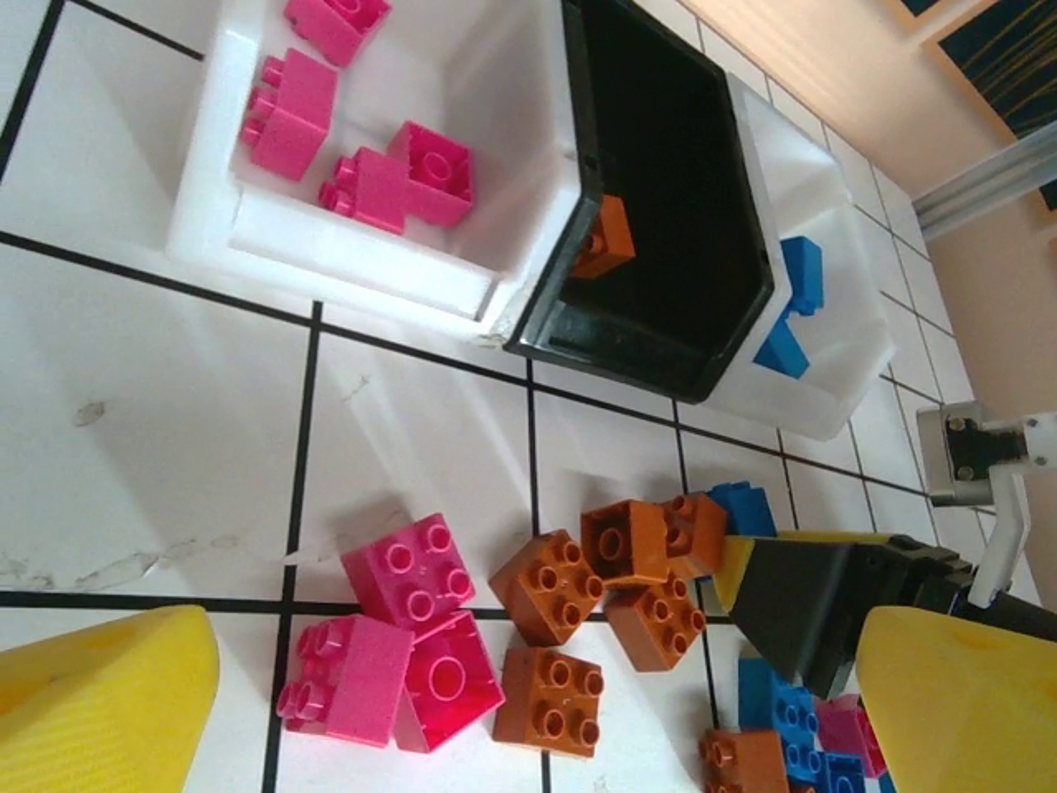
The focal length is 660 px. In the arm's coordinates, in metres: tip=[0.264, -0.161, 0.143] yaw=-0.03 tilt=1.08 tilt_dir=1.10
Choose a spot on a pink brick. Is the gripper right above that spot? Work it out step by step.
Pink brick: at (339, 28)
Going straight down, the gripper lands at: (243, 678)
Error right in the image ≈ -0.018 m (as if seen from straight overhead; perspective puts the point's pixel right of the landing spot)
Error up in the image ≈ 0.243 m
Image right, in the arm's axes = (cos(yaw), sin(yaw)) = (cos(-0.03), sin(-0.03)) = (1.000, -0.030)
Image up, in the arm's axes = (-sin(yaw), cos(yaw)) = (0.030, 1.000)
Move = error right · image right + error up · image up = -0.018 · (1.000, -0.030) + 0.243 · (0.030, 1.000) = (-0.011, 0.244) m
Target = tip + move = (0.264, -0.161) + (-0.011, 0.244) = (0.253, 0.083) m
Length of the move = √((-0.011)² + 0.244²) = 0.244 m
Lined up (within 0.02 m)? 0.244 ≥ 0.02, so no
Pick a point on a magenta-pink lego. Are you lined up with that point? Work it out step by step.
Magenta-pink lego: at (347, 693)
Going straight down, the gripper lands at: (243, 678)
Error right in the image ≈ 0.018 m
Error up in the image ≈ -0.004 m
Image right, in the arm's axes = (cos(yaw), sin(yaw)) = (cos(-0.03), sin(-0.03)) = (1.000, -0.030)
Image up, in the arm's axes = (-sin(yaw), cos(yaw)) = (0.030, 1.000)
Move = error right · image right + error up · image up = 0.018 · (1.000, -0.030) + (-0.004) · (0.030, 1.000) = (0.018, -0.005) m
Target = tip + move = (0.264, -0.161) + (0.018, -0.005) = (0.282, -0.166) m
Length of the move = √(0.018² + (-0.005)²) = 0.019 m
Lined up (within 0.02 m)? 0.019 < 0.02, so yes
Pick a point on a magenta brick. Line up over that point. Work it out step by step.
Magenta brick: at (453, 689)
Going straight down, the gripper lands at: (243, 678)
Error right in the image ≈ 0.057 m
Error up in the image ≈ -0.001 m
Image right, in the arm's axes = (cos(yaw), sin(yaw)) = (cos(-0.03), sin(-0.03)) = (1.000, -0.030)
Image up, in the arm's axes = (-sin(yaw), cos(yaw)) = (0.030, 1.000)
Move = error right · image right + error up · image up = 0.057 · (1.000, -0.030) + (-0.001) · (0.030, 1.000) = (0.057, -0.003) m
Target = tip + move = (0.264, -0.161) + (0.057, -0.003) = (0.321, -0.164) m
Length of the move = √(0.057² + (-0.003)²) = 0.057 m
Lined up already (within 0.02 m)? 0.057 ≥ 0.02, so no
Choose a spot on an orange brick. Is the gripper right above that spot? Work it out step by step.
Orange brick: at (552, 689)
Going straight down, the gripper lands at: (243, 678)
Error right in the image ≈ 0.099 m
Error up in the image ≈ 0.000 m
Image right, in the arm's axes = (cos(yaw), sin(yaw)) = (cos(-0.03), sin(-0.03)) = (1.000, -0.030)
Image up, in the arm's axes = (-sin(yaw), cos(yaw)) = (0.030, 1.000)
Move = error right · image right + error up · image up = 0.099 · (1.000, -0.030) + 0.000 · (0.030, 1.000) = (0.099, -0.003) m
Target = tip + move = (0.264, -0.161) + (0.099, -0.003) = (0.363, -0.164) m
Length of the move = √(0.099² + (-0.003)²) = 0.099 m
Lined up (within 0.02 m)? 0.099 ≥ 0.02, so no
